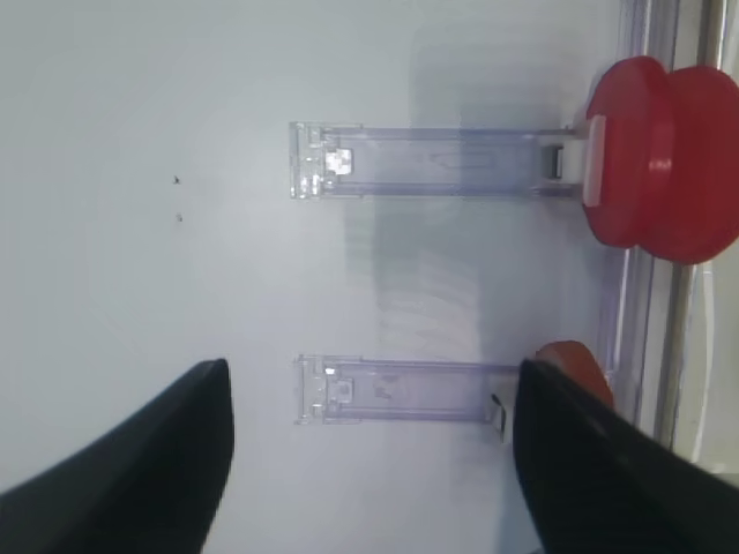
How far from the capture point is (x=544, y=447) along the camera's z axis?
0.338 feet

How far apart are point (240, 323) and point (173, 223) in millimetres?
65

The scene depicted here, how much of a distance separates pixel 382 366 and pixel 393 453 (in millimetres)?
53

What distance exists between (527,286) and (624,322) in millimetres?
56

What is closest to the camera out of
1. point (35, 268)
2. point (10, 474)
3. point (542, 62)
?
point (542, 62)

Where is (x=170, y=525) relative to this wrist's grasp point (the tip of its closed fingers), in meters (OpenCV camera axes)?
(-0.032, 0.015, -0.032)

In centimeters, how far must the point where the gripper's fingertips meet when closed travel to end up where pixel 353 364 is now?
19.9

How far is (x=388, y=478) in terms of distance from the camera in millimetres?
329

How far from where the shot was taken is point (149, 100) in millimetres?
293

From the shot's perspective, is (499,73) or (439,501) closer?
(499,73)

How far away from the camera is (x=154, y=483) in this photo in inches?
3.22

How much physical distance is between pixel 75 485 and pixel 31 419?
308mm

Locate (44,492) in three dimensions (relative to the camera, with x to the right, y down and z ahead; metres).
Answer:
(-0.041, 0.030, 0.071)

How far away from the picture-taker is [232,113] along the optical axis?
0.960 feet

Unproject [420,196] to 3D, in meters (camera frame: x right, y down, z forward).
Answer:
(0.026, -0.029, 0.299)

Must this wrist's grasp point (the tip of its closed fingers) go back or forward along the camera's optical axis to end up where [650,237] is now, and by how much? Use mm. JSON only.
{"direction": "forward", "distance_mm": 130}

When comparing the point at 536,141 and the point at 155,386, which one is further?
the point at 155,386

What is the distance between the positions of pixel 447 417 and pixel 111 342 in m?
0.193

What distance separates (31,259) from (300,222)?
148mm

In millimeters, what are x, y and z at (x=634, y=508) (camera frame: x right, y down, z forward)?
(33, 32, 71)

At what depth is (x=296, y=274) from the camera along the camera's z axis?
12.13 inches

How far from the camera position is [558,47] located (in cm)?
28.3

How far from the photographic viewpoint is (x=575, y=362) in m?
0.246

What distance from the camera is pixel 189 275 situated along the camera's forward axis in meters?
0.309

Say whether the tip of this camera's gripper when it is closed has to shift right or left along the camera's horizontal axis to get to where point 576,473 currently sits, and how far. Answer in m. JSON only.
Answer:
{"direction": "right", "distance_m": 0.032}

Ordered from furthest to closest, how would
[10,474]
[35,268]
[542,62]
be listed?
[10,474], [35,268], [542,62]

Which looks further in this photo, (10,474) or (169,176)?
(10,474)
